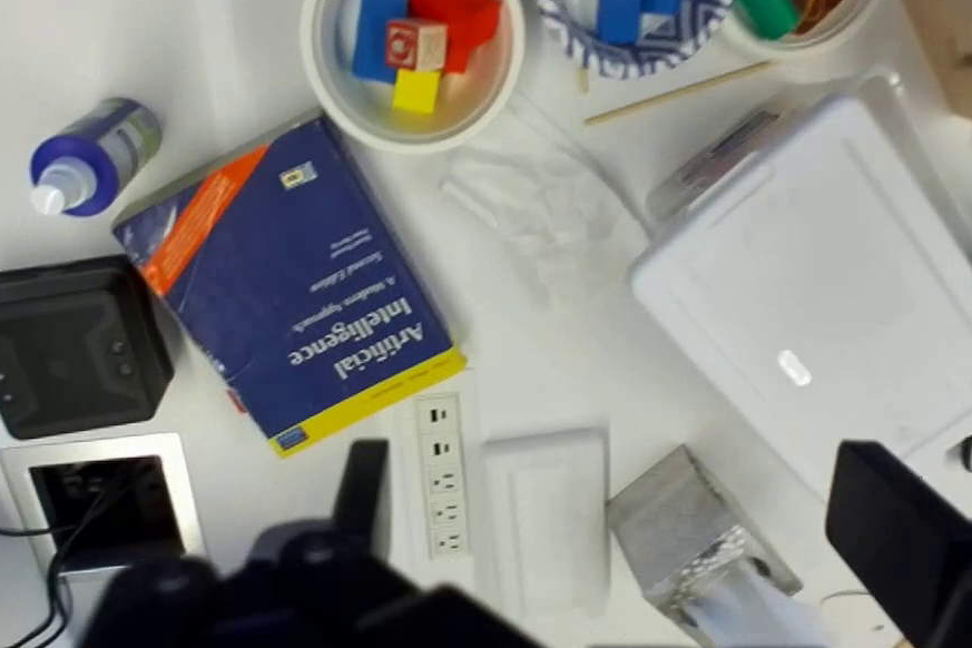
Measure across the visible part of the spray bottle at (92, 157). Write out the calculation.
Real size ≈ 5.5 cm
Edges: (72, 125), (117, 196)
Apparent size = sqrt((117 - 72)^2 + (196 - 125)^2) = 84 px
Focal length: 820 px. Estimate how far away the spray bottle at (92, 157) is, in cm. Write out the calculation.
Depth = focal length * real size / apparent size = 820 * 5.5 / 84 = 53.7 cm
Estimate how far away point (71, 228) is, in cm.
65.3
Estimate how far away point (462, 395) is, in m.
0.78
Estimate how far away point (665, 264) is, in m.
0.60
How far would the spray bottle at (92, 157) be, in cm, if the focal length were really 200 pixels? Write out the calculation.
Depth = focal length * real size / apparent size = 200 * 5.5 / 84 = 13.1 cm
